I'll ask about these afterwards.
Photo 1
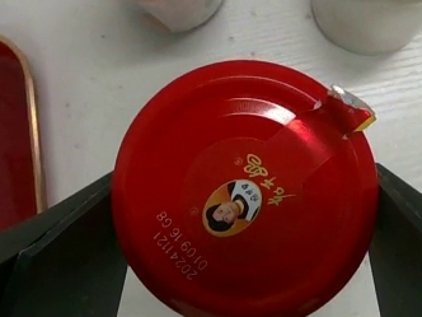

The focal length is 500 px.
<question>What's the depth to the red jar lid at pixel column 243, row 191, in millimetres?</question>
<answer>Roughly 118 mm from the viewpoint.</answer>
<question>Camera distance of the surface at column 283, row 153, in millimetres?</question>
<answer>Around 117 mm.</answer>
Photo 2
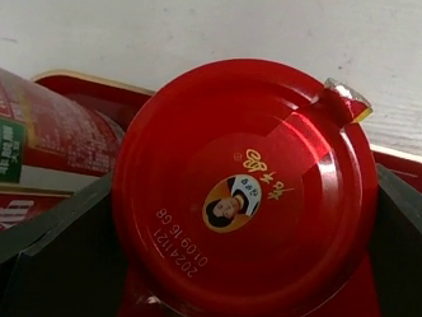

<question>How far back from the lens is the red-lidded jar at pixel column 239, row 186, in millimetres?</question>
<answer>Maybe 120 mm.</answer>
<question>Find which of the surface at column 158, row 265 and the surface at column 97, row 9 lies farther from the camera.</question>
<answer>The surface at column 97, row 9 is the more distant one.</answer>
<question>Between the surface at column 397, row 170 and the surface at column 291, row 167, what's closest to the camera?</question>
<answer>The surface at column 291, row 167, by the look of it.</answer>
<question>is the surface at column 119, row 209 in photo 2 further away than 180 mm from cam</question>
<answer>no</answer>
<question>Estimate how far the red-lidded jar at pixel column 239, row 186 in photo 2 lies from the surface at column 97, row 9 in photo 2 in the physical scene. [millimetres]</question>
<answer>It comes to 207 mm.</answer>
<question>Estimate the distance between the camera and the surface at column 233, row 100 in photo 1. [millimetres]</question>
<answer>I'd estimate 121 mm.</answer>
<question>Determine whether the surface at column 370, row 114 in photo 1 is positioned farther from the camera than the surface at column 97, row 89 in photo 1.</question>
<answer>no</answer>
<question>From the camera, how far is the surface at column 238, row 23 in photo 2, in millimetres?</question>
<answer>The depth is 275 mm.</answer>
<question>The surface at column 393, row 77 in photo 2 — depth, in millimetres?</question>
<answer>The camera is 258 mm from the surface at column 393, row 77 in photo 2.</answer>
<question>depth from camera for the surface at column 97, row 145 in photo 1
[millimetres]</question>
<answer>Estimated at 285 mm.</answer>
